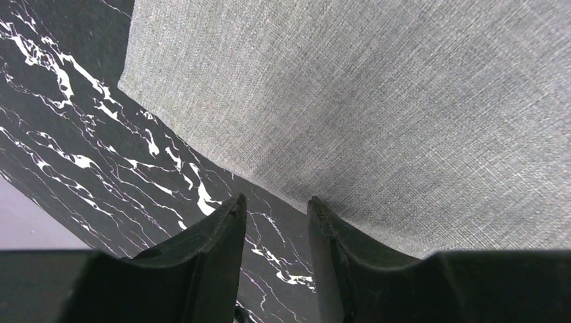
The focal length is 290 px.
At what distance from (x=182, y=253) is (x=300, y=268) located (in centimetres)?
15.3

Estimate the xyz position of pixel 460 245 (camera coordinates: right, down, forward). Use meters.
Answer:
(0.085, 0.039, 0.136)

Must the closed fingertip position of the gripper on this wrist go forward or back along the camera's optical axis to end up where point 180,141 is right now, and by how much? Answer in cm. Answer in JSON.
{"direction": "forward", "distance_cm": 3.8}

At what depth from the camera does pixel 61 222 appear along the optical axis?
0.365 meters

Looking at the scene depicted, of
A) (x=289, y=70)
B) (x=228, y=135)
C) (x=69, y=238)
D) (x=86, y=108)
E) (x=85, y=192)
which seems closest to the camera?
(x=289, y=70)

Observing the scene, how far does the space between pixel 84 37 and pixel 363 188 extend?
18.0 centimetres

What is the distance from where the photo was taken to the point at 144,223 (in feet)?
0.895

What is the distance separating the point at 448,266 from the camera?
0.033m

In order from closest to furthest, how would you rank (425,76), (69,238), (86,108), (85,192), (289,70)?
(425,76), (289,70), (86,108), (85,192), (69,238)

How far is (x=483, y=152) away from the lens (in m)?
0.111

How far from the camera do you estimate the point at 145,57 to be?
6.22 inches

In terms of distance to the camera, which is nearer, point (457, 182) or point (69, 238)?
point (457, 182)

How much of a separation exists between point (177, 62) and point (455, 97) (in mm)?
129

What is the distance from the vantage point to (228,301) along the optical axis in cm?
10.0

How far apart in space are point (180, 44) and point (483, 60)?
0.422 ft

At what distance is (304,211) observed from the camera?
0.170 metres

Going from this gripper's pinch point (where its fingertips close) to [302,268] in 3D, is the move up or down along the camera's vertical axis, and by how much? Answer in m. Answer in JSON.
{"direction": "down", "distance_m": 0.058}

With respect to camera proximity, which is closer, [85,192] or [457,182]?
[457,182]

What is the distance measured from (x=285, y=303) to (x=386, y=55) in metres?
0.217

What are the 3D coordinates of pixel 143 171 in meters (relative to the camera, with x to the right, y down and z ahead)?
(-0.106, 0.006, 0.224)

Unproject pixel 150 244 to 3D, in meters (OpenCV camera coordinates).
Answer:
(-0.132, 0.082, 0.294)

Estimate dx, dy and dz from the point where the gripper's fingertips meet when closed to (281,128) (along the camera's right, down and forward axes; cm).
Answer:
(0.3, -3.5, -0.6)

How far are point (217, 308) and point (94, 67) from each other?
0.172 m

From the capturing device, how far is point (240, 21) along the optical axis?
0.406 feet

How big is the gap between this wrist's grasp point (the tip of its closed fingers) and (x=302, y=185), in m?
0.018

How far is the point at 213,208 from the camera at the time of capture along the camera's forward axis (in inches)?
8.40

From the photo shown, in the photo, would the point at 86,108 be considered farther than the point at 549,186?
Yes
